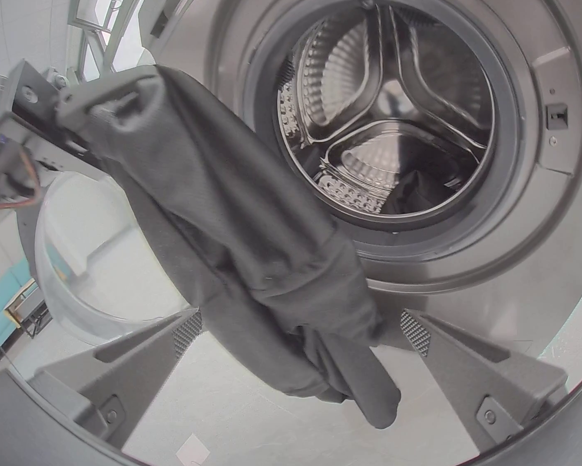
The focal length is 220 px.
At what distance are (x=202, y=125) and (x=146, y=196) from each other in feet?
0.18

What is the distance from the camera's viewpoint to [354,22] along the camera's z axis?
11.98 inches

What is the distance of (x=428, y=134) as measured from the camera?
0.38m

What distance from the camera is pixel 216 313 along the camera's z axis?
0.15m

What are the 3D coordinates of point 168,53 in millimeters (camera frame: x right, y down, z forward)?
(-202, -278, 241)

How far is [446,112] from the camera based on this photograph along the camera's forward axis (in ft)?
1.07

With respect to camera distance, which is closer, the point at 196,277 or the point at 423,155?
the point at 196,277

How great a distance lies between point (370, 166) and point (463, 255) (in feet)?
1.20

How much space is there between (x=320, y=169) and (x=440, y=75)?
368 mm

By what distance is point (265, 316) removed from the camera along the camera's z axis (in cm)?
16.2

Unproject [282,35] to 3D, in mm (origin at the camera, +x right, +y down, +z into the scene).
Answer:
(-10, -196, 160)

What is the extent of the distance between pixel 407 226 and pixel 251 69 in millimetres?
300

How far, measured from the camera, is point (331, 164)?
573mm

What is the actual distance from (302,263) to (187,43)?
1.081 feet

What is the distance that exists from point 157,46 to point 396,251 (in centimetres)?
49.6

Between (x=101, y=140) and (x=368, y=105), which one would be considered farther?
(x=368, y=105)

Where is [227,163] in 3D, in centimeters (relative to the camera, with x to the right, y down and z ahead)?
(-3.8, -4.0, 11.8)

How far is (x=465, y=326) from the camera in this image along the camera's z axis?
279mm

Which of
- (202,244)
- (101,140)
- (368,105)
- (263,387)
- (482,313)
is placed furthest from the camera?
(263,387)

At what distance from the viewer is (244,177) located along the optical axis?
0.12m

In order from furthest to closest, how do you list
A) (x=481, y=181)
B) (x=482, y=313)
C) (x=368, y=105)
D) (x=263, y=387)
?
(x=263, y=387) > (x=368, y=105) > (x=482, y=313) > (x=481, y=181)

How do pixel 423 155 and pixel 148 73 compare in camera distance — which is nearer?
pixel 148 73

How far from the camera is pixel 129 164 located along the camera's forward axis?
0.319 feet
